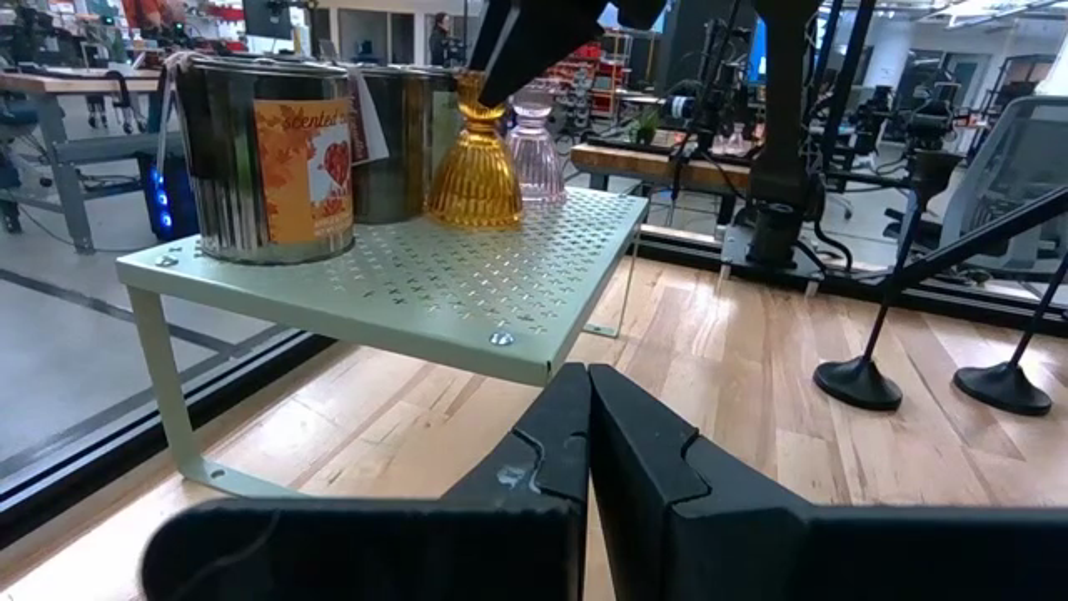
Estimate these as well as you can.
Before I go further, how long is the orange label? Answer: 6.6 cm
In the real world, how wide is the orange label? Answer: 4.2 cm
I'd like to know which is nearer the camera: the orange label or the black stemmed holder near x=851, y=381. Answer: The orange label
